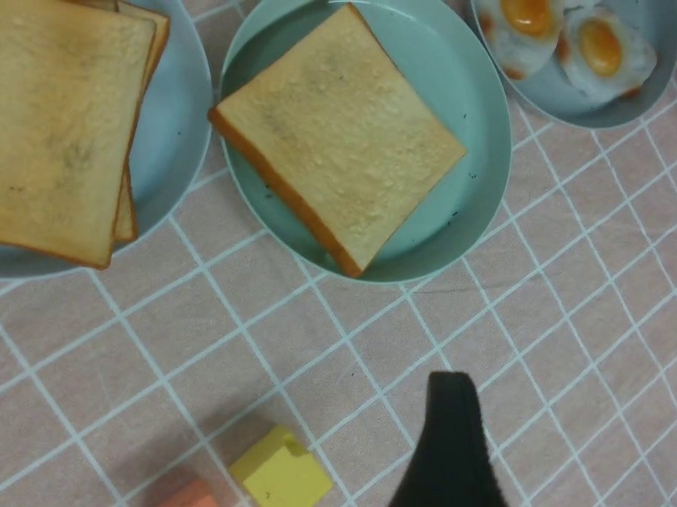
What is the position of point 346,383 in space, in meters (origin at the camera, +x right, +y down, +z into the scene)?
(0.005, 0.077, 0.375)

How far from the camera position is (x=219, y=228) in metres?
0.36

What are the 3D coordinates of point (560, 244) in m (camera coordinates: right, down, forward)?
(0.155, -0.006, 0.441)

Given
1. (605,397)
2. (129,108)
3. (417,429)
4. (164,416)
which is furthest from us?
(605,397)

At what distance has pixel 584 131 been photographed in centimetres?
45.9

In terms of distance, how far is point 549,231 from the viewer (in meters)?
0.44

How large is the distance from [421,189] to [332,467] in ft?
0.55

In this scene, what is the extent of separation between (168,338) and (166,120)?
11.8 centimetres

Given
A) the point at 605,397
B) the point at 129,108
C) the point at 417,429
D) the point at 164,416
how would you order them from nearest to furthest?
the point at 129,108 → the point at 164,416 → the point at 417,429 → the point at 605,397

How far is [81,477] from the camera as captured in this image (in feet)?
1.05

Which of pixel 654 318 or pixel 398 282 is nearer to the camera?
pixel 398 282

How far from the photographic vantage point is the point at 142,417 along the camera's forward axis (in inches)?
13.14

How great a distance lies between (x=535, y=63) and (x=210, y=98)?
230 mm

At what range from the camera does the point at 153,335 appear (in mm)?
340

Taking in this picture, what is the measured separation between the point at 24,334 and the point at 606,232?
377 millimetres

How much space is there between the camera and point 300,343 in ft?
1.21

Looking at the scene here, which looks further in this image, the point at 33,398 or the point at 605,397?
the point at 605,397

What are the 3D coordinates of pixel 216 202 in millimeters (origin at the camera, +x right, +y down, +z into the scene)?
(-68, -28, 358)

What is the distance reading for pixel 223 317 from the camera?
1.161ft

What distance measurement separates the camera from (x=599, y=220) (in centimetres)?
45.5

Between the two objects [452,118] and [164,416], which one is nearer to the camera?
[164,416]

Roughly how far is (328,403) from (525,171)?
20.8cm

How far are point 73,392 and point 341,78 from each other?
0.21m
